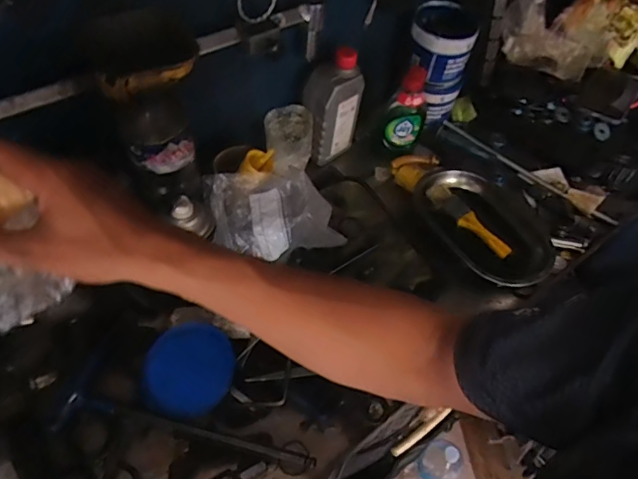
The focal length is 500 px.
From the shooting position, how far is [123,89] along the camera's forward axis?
0.429 m

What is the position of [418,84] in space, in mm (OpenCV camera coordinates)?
(144, -225, 727)

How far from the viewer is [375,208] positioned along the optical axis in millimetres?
759

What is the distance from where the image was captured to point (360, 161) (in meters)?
0.858

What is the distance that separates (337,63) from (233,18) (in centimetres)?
17.9

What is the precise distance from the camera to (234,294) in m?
0.362

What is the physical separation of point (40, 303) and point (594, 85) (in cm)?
96.5

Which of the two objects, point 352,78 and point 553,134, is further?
point 553,134

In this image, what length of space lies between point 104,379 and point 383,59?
59.7 cm

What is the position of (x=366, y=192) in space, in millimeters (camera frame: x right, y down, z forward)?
(74, -72, 772)

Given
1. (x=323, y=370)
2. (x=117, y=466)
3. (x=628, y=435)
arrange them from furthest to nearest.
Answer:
(x=117, y=466), (x=323, y=370), (x=628, y=435)

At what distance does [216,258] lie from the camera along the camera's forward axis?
357 millimetres

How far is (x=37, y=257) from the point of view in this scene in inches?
12.60

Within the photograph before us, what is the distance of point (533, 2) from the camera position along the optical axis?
0.884 meters

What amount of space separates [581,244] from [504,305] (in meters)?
0.161

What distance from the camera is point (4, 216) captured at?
340mm

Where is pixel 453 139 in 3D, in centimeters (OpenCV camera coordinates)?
(22.8, -17.0, 85.1)

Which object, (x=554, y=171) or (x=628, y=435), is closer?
(x=628, y=435)

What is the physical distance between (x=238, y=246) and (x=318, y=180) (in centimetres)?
21.5

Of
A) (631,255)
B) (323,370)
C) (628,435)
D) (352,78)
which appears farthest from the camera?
(631,255)

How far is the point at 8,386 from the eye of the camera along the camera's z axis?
562 millimetres

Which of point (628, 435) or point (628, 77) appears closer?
point (628, 435)

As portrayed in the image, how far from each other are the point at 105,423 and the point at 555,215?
26.52 inches
